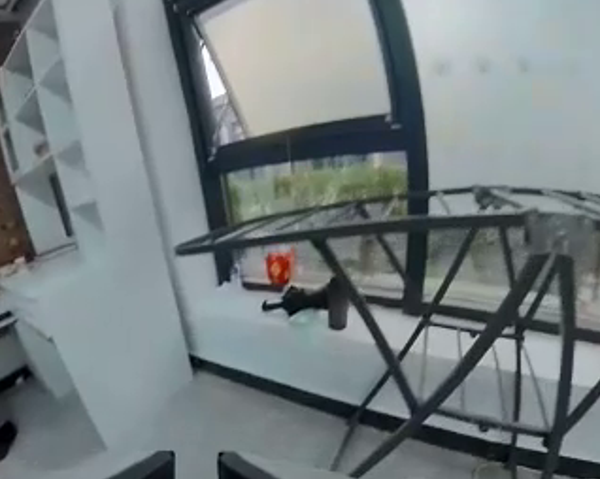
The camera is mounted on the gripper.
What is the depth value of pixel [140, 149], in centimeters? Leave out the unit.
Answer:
104.9
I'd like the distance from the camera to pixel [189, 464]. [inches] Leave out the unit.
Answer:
30.5
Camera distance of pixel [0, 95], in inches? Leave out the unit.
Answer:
38.9
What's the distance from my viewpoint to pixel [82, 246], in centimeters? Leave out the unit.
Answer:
101.2
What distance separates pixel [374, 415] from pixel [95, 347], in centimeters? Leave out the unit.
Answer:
111.1
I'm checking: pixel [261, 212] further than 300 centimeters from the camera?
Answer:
no
